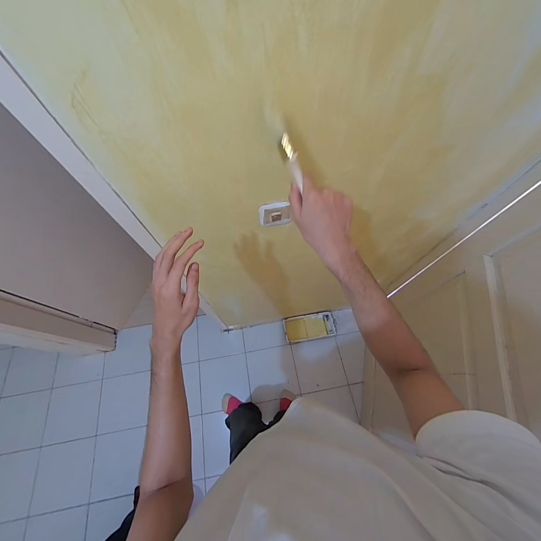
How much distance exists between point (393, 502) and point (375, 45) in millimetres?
510

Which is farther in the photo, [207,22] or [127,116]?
[127,116]

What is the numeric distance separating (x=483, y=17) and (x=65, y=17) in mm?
490

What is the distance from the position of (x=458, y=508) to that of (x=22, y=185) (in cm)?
142.0

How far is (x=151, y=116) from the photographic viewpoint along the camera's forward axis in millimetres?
339

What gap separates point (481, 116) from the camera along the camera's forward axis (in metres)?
0.453

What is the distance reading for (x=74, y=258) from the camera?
1206 mm

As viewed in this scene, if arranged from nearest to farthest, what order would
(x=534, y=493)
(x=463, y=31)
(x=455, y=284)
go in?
(x=534, y=493), (x=463, y=31), (x=455, y=284)

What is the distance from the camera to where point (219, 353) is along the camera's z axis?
1470 mm

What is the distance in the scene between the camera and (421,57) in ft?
1.090

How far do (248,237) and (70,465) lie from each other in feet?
5.320

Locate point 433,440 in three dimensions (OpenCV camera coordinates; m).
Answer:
(0.167, 0.175, 0.245)

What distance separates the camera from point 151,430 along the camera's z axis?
0.375m

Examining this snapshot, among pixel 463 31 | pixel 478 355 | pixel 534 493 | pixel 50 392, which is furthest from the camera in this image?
pixel 50 392

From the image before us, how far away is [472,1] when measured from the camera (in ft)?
0.940

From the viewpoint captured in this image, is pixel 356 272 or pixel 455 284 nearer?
pixel 356 272

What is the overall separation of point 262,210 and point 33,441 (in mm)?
1829

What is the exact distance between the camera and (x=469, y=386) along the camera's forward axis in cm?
64.0

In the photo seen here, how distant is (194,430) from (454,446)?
4.640 ft

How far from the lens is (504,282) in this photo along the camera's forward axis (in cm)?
60.4

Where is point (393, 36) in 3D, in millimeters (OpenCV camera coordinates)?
(158, -300, 307)

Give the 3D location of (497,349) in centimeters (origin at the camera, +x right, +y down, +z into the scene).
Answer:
(55.5, 19.4, 58.6)

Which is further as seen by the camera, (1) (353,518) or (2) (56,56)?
(2) (56,56)
